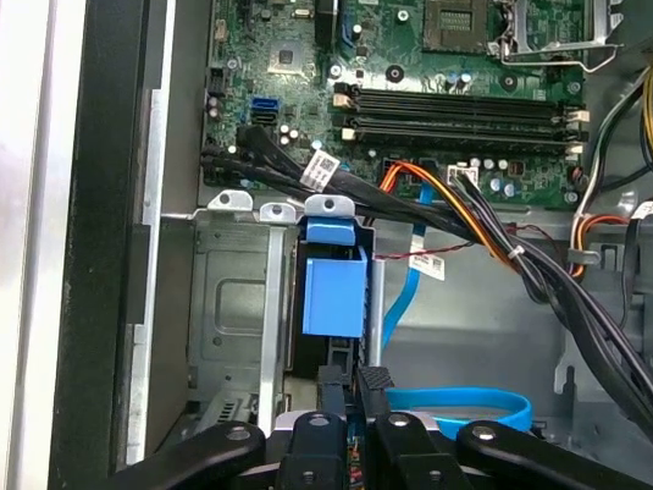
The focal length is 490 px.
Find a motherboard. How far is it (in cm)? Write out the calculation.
Position in the image: (372, 25)
Opposite edges: (212, 40), (579, 56)
Apparent span = sqrt((579 - 212)**2 + (56 - 40)**2) = 367 px
Physical span ~ 23.3 cm
Depth = focal length * physical span / apparent span = 490 * 23.3 / 367 = 31.1 cm
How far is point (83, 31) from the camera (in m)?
0.15
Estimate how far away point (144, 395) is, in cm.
15.5
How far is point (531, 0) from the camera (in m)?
0.32
